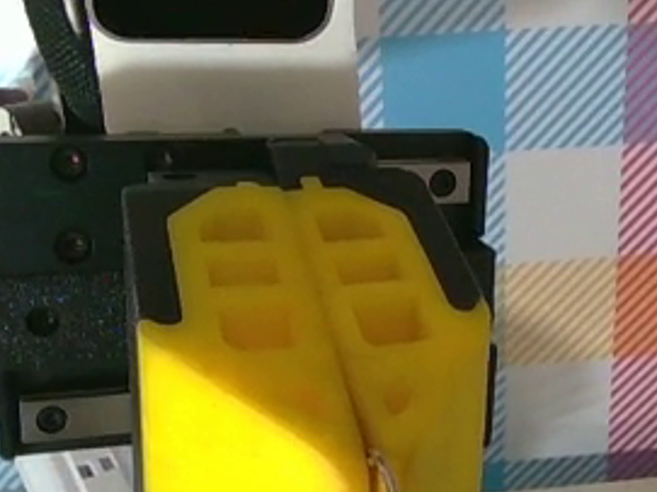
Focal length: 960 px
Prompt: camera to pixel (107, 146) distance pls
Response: Around 17.0 centimeters.

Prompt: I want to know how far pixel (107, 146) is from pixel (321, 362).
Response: Around 6.9 centimeters.

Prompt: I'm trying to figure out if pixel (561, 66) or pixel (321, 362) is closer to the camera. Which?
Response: Pixel (321, 362).

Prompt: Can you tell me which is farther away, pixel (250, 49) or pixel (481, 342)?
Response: Pixel (250, 49).

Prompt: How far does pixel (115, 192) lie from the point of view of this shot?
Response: Around 17.2 centimeters.

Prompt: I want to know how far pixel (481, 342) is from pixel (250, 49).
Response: Around 8.2 centimeters.

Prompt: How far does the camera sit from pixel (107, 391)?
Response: Around 18.6 centimeters.

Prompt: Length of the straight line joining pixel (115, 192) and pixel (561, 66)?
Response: Around 54.3 centimeters.

